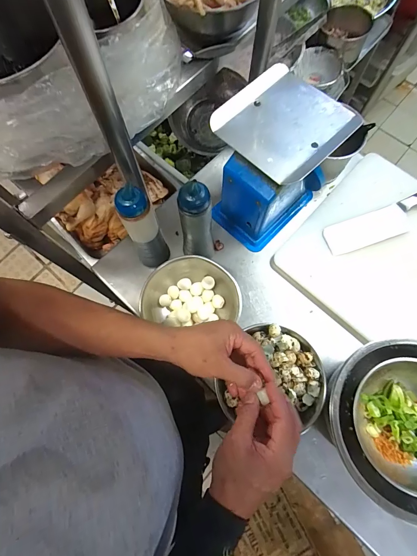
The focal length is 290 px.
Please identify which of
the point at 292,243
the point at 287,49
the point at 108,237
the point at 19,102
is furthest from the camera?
the point at 287,49

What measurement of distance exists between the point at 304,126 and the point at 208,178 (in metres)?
0.280

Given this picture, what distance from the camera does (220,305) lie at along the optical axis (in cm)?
54.5

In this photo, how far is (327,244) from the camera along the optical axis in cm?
58.2

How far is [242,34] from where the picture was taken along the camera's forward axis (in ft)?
1.580

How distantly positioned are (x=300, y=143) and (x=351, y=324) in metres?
0.334

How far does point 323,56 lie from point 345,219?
0.743 metres

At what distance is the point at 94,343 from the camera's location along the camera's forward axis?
37.3 centimetres

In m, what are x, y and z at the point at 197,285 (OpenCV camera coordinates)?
(-0.021, 0.014, 0.562)

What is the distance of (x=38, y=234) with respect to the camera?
1.472 feet

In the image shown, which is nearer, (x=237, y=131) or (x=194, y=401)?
(x=237, y=131)

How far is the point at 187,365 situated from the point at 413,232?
0.526 meters

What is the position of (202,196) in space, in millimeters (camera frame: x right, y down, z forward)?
(-8, -117, 420)

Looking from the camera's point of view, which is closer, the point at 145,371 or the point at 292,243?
the point at 145,371

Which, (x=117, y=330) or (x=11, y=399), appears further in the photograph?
(x=117, y=330)

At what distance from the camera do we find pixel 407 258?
1.921 feet

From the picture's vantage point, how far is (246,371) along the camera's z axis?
374mm

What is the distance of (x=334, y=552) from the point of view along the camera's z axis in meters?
1.157

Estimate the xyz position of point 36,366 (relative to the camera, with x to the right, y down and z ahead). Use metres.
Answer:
(-0.179, 0.092, 0.306)

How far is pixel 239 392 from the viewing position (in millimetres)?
402

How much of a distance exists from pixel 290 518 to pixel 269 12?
1530mm

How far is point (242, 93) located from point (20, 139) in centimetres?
30.7

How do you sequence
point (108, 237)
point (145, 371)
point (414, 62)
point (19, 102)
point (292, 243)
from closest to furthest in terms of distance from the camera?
1. point (19, 102)
2. point (145, 371)
3. point (292, 243)
4. point (108, 237)
5. point (414, 62)
